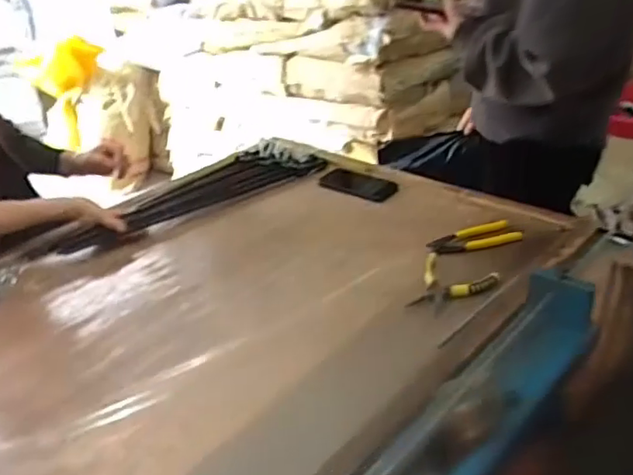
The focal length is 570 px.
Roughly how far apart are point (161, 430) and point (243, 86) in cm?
181.3

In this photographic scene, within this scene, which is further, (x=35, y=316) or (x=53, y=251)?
(x=53, y=251)

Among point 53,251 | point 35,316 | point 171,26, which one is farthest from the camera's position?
point 171,26

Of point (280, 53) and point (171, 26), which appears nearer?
point (280, 53)

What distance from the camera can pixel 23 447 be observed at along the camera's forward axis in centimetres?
68.9

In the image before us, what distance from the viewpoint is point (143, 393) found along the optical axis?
72.7cm

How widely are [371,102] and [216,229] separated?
0.86 metres

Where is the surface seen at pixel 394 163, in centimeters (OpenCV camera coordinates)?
(19.7, -18.8, 145.0)

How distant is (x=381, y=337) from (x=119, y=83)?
219.7 centimetres

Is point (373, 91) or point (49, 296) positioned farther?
point (373, 91)

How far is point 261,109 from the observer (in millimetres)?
2260

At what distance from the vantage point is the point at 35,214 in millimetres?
1038

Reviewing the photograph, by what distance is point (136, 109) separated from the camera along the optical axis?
2624 millimetres

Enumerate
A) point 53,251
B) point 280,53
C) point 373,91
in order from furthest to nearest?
point 280,53 → point 373,91 → point 53,251

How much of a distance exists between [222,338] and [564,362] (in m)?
0.45

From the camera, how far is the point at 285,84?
6.861 feet

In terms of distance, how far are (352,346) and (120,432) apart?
0.32 metres

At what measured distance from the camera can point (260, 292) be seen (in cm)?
90.6

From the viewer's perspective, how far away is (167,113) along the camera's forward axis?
263.2cm

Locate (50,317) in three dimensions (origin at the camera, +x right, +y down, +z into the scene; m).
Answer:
(-0.420, 0.127, 0.905)

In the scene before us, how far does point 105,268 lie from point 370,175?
567mm

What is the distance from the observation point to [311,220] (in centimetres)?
116.6

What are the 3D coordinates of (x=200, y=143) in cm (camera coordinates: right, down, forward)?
(-51.5, -41.5, 254.2)
